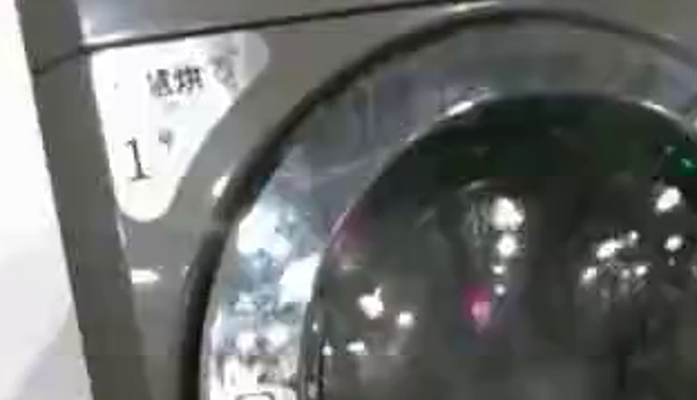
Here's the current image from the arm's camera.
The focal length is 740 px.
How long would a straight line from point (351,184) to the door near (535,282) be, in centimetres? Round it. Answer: 18 cm
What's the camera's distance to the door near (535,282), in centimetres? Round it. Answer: 60 cm
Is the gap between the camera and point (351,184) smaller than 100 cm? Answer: yep
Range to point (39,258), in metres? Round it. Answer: 1.25 m
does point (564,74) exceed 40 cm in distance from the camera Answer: yep
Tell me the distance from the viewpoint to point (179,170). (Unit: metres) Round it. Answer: 0.55 m
